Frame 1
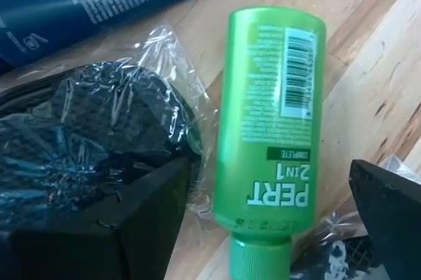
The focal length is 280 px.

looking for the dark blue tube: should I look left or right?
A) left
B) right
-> A)
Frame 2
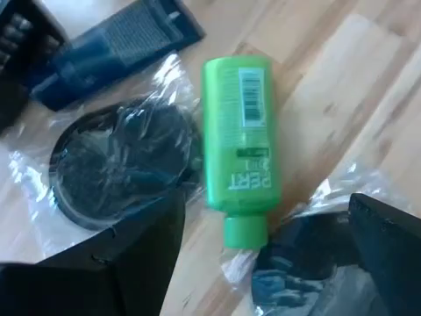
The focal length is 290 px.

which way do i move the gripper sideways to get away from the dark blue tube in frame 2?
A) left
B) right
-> B)
